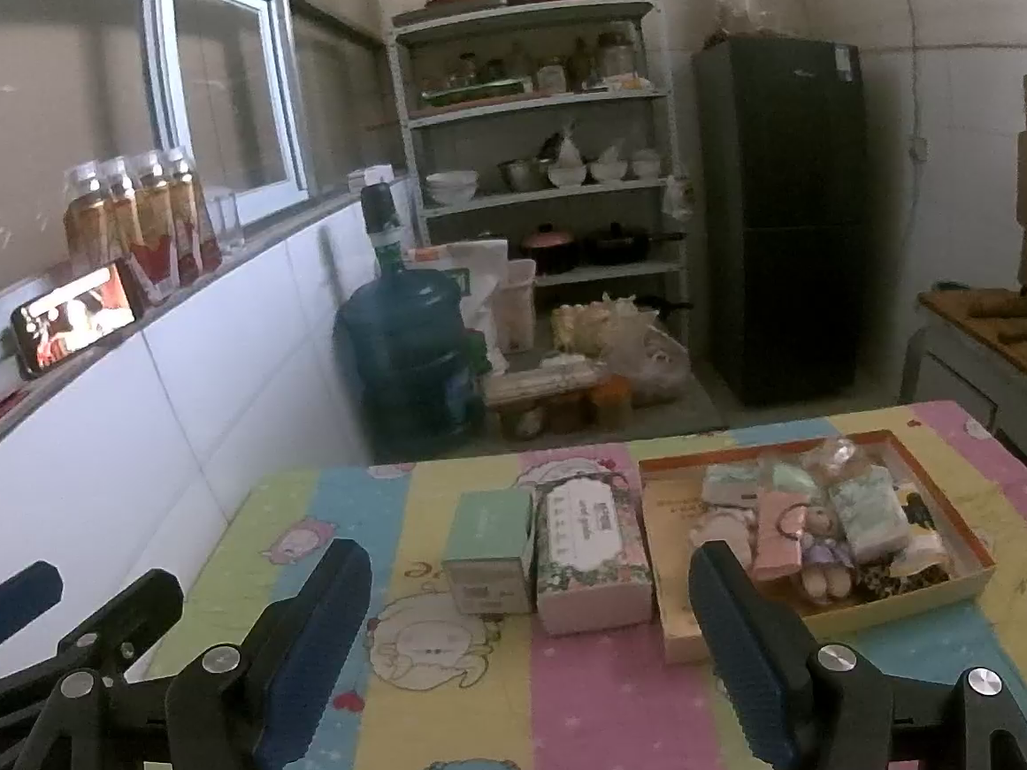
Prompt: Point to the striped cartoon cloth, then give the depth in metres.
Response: <592, 727>, 0.33 m

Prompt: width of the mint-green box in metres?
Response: 0.07 m.

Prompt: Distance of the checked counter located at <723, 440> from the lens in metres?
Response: No checked counter in view.

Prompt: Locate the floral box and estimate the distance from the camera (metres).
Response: <592, 554>, 0.40 m

